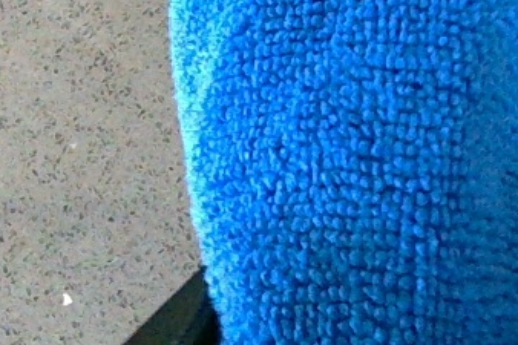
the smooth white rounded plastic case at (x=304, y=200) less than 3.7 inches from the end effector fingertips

smooth white rounded plastic case not visible

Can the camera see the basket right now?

no

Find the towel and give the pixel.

(x=408, y=83)

